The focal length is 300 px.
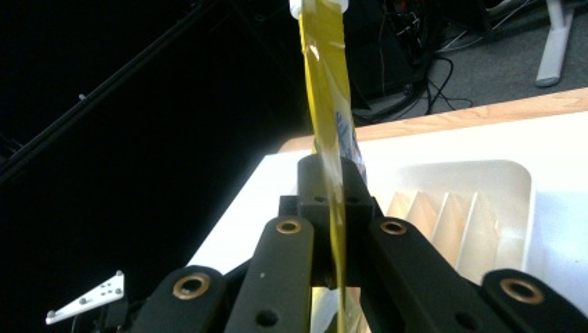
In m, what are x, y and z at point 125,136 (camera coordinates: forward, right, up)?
(1.060, -0.593, 0.104)

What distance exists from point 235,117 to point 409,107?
927 millimetres

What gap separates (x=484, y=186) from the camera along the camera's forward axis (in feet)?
0.769

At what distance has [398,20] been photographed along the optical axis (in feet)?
5.466

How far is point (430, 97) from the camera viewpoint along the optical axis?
1.559 m

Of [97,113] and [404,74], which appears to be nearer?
[97,113]

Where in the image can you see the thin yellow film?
[333,172]

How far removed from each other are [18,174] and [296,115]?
44.32 inches

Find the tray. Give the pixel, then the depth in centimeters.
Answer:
[512,181], 21.5 centimeters

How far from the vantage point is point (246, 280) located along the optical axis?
2.21 inches

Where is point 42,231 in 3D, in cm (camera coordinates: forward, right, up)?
(90.6, -76.1, -19.7)

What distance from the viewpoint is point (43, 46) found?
97.1 cm

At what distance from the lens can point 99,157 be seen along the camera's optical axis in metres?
1.004

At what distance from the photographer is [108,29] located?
108.5 centimetres

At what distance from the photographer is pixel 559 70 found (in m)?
1.138

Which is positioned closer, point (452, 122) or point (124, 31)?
point (452, 122)

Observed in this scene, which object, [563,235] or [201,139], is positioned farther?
[201,139]

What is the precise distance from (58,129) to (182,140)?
0.390 meters

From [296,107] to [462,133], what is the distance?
1251mm
